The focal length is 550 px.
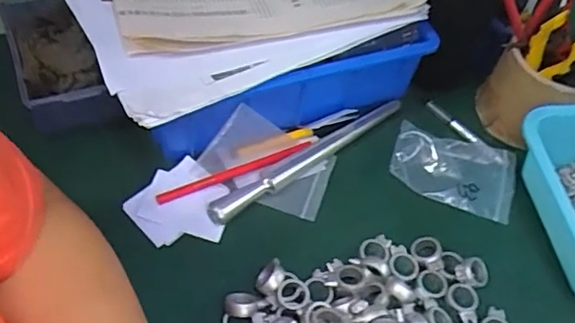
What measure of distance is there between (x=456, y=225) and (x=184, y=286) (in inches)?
10.11

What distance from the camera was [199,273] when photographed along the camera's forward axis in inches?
18.31

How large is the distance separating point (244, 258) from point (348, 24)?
9.45 inches

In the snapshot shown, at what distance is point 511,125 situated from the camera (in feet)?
1.99

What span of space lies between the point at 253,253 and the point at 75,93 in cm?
22.1

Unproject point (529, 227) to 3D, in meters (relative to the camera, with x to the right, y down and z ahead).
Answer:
(0.232, 0.064, 0.532)

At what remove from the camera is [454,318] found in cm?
46.1

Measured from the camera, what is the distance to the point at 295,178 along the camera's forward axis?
538 millimetres

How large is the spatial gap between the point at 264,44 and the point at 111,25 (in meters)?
0.14

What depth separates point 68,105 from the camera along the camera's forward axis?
522mm

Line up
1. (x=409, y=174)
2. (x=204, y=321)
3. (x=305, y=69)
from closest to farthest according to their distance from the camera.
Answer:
(x=204, y=321), (x=305, y=69), (x=409, y=174)

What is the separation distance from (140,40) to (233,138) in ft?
0.41

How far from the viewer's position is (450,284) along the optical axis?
18.87 inches

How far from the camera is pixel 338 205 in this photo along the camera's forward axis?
528 mm

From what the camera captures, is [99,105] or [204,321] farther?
[99,105]

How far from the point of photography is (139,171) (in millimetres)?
582

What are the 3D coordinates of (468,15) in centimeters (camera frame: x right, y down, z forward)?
(18.0, -14.5, 55.1)

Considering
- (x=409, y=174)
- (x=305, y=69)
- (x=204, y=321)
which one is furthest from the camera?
(x=409, y=174)

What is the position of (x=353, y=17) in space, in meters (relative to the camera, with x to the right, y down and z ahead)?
(0.063, -0.137, 0.528)

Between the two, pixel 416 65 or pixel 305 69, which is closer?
pixel 305 69

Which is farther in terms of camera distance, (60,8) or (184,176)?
(60,8)

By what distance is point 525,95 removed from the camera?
1.862 ft

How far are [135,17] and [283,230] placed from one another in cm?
23.5
